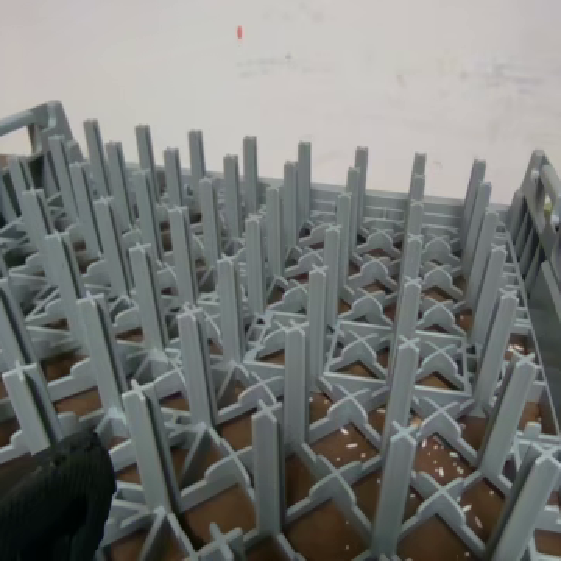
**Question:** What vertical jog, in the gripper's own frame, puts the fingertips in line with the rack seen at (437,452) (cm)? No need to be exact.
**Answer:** 14 centimeters down

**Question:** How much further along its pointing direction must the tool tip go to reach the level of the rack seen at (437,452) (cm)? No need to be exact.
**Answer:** 14 centimeters

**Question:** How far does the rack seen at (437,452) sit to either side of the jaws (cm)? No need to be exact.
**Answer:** 6 centimeters to the right

